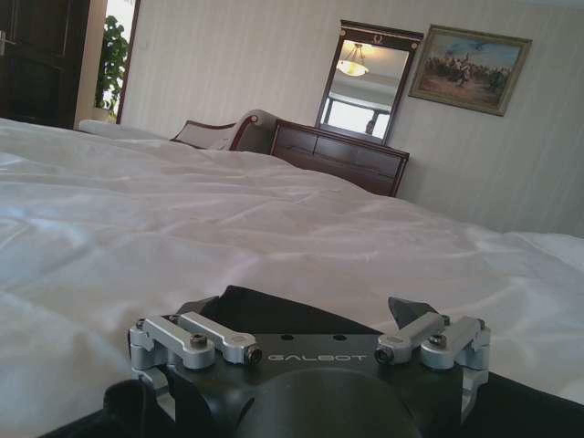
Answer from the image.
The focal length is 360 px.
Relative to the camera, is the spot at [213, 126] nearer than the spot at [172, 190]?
No.
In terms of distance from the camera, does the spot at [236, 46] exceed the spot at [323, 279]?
Yes.
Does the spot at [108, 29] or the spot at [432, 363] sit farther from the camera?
The spot at [108, 29] is farther.
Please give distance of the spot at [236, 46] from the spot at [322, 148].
Roughly 1.58 metres.
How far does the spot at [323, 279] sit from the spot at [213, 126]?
Best guess: 3.73 metres.
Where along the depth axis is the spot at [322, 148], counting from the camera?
It's 3.04 metres away.
